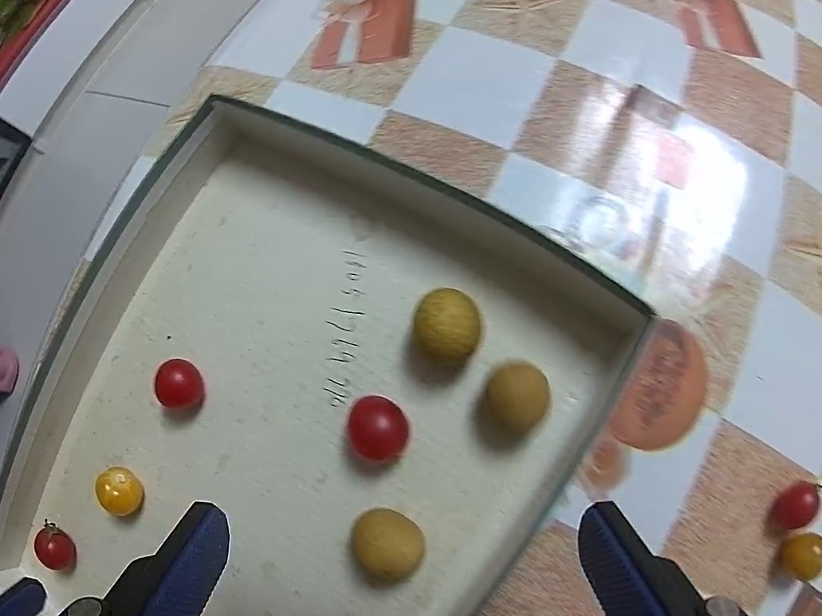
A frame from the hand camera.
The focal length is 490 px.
the tan longan at pixel column 387, row 543 span across (millimeters)	26
real distance the checked tablecloth at pixel column 574, row 41 to the tan longan at pixel column 387, row 543 (millimeters)	247
less depth (the checked tablecloth at pixel column 574, row 41 vs the tan longan at pixel column 387, row 543)	tan longan
